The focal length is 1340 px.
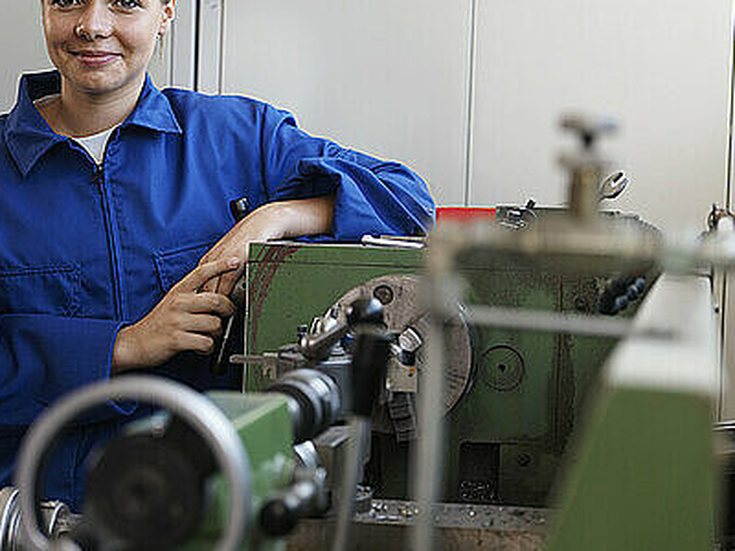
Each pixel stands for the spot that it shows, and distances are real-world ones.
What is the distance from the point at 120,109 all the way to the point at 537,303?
29.5 inches

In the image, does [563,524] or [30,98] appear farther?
[30,98]

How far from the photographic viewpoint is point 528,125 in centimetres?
234

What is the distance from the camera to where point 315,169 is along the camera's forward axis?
1.87 metres

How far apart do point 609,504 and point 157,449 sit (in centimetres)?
29

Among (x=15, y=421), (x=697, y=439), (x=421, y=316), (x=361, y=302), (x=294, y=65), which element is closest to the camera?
(x=697, y=439)

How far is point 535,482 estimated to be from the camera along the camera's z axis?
152 centimetres

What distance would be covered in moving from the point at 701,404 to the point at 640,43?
1.58 m

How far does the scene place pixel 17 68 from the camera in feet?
7.87

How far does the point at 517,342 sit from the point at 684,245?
69cm

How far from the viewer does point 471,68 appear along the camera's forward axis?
2.34 metres

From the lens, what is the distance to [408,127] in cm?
236

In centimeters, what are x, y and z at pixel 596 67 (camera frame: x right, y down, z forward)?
(39, -36, 231)

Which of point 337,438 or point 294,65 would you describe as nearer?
point 337,438

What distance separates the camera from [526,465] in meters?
1.52

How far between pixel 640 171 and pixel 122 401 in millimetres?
996

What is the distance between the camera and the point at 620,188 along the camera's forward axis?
5.72 feet

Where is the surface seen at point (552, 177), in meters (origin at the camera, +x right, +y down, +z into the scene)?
(0.32, -0.17, 2.33)

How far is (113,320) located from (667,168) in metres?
1.00

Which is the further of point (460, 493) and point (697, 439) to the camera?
point (460, 493)

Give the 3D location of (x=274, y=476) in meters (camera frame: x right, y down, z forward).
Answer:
(-0.07, 0.15, 0.98)

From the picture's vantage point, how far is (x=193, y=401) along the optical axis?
80cm

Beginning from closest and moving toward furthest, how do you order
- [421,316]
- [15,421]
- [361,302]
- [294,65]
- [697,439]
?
[697,439] < [361,302] < [421,316] < [15,421] < [294,65]
